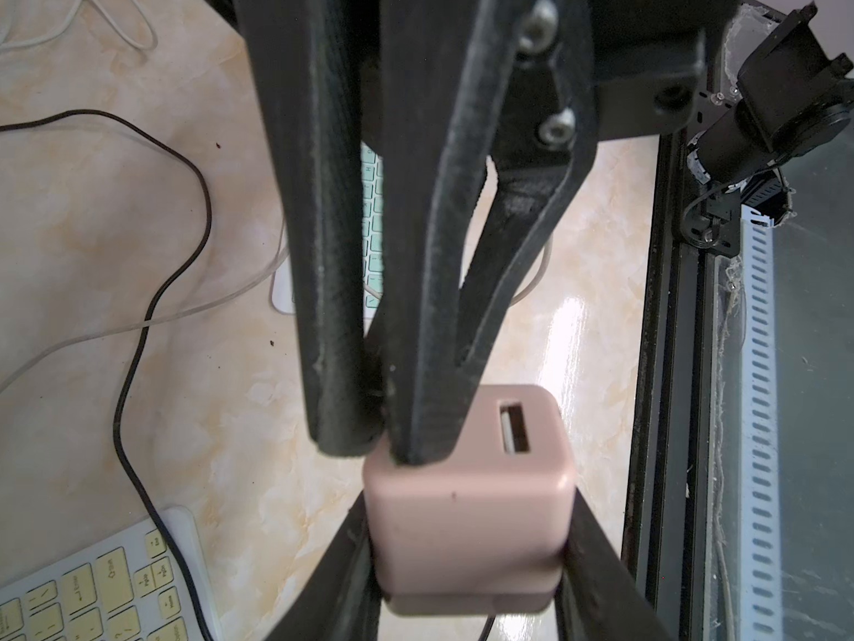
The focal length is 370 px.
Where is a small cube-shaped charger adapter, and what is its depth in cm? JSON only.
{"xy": [470, 516], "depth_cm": 6.7}
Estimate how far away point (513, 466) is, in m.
0.067
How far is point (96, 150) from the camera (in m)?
0.295
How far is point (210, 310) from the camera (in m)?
0.277
